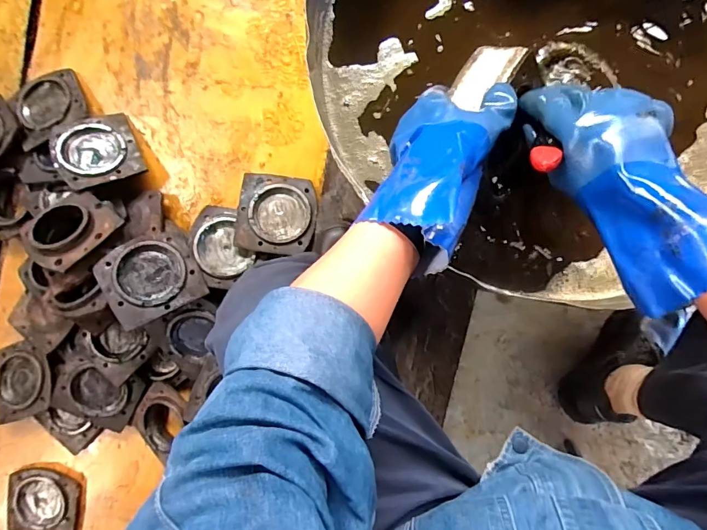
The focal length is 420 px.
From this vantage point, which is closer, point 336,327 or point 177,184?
point 336,327

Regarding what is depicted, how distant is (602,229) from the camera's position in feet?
1.109

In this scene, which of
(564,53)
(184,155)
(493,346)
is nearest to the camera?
(564,53)

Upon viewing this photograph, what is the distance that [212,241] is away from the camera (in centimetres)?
81.7

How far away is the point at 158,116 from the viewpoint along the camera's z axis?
2.987 feet

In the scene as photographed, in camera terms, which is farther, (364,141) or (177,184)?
(177,184)

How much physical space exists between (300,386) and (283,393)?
11 millimetres

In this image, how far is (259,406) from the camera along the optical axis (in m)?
0.246

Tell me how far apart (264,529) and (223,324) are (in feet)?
0.639

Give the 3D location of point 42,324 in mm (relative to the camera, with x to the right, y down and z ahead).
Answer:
(-697, 133, 961)

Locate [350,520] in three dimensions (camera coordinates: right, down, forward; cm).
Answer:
(-0.2, 15.5, 25.4)

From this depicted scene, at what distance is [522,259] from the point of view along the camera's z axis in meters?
0.487

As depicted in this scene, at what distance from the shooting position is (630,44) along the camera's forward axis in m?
0.463

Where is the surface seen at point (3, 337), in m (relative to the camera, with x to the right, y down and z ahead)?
(-0.890, 0.186, 1.092)

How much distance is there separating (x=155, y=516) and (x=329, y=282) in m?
0.167

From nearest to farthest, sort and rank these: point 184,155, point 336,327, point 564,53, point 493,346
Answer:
point 336,327, point 564,53, point 493,346, point 184,155

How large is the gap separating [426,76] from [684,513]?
0.526 metres

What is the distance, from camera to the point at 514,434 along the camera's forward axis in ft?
1.447

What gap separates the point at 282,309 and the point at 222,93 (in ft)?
2.436

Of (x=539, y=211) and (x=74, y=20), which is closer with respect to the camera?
(x=539, y=211)

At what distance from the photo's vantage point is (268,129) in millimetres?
860

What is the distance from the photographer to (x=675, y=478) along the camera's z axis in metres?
0.410

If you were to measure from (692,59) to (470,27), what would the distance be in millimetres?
246
